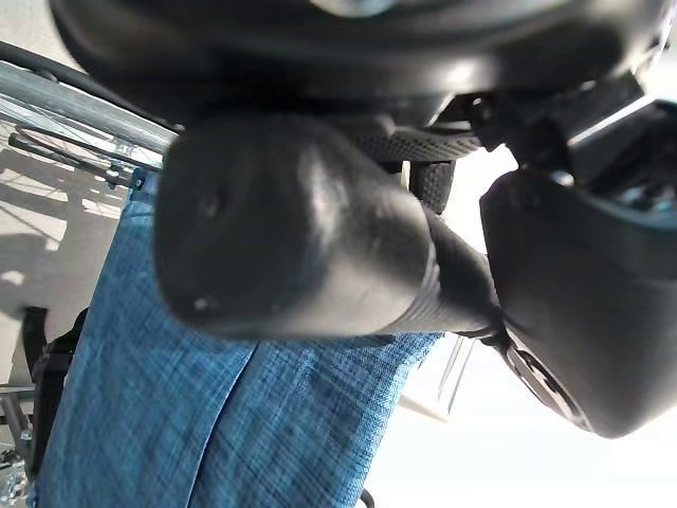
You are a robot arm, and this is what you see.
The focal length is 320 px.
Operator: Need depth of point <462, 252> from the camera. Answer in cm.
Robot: ~7.8 cm
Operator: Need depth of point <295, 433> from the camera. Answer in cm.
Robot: ~16.5 cm
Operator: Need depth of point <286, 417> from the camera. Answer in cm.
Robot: ~16.9 cm
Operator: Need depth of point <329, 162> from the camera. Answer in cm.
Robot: ~4.4 cm
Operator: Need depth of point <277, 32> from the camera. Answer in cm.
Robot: ~4.0 cm
